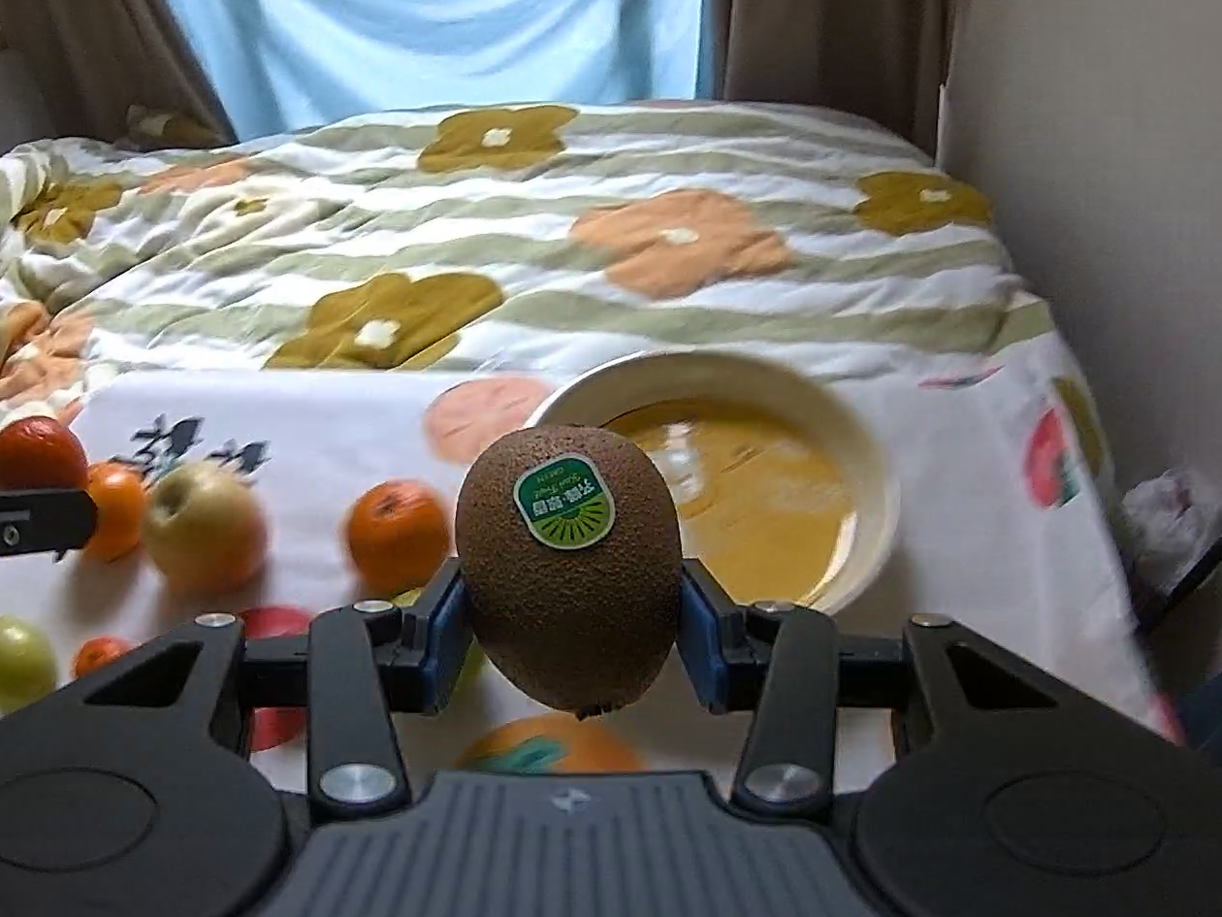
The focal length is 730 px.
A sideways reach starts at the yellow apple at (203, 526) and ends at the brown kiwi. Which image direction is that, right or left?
right
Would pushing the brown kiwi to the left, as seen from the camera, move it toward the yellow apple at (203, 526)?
yes
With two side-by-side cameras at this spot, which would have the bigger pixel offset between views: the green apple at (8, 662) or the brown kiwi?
the brown kiwi
